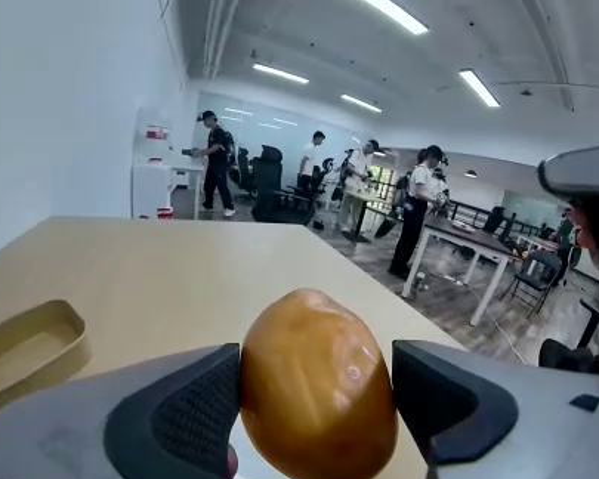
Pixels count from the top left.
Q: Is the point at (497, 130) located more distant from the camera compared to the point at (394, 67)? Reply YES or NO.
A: NO
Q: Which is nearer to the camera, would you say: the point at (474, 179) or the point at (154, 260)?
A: the point at (154, 260)
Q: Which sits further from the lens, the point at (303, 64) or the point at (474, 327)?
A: the point at (303, 64)
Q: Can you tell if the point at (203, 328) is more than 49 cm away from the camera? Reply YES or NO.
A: NO
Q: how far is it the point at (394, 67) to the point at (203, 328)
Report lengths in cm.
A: 523 cm
